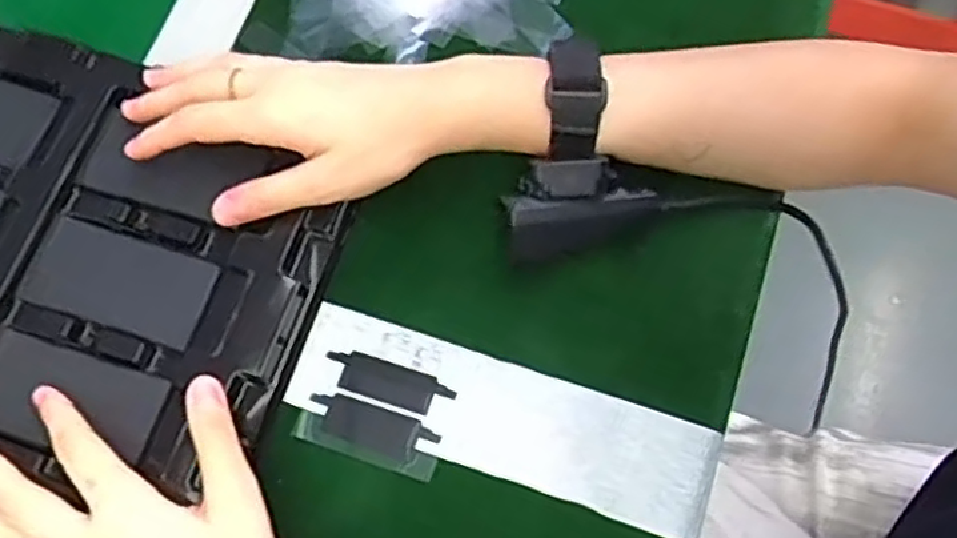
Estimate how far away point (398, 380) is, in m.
0.400
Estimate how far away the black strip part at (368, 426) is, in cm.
39.6
